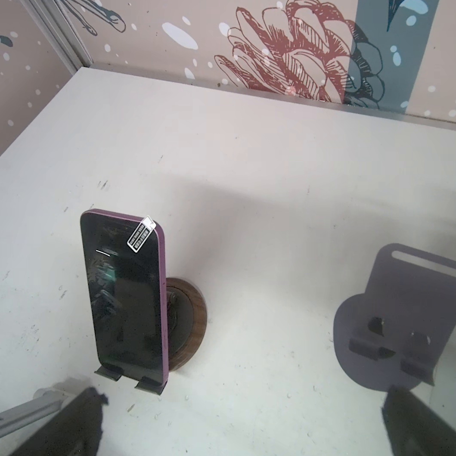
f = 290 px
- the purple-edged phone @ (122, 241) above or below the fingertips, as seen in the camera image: Above
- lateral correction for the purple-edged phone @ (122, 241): Left
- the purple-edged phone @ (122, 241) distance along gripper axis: 13.1 cm
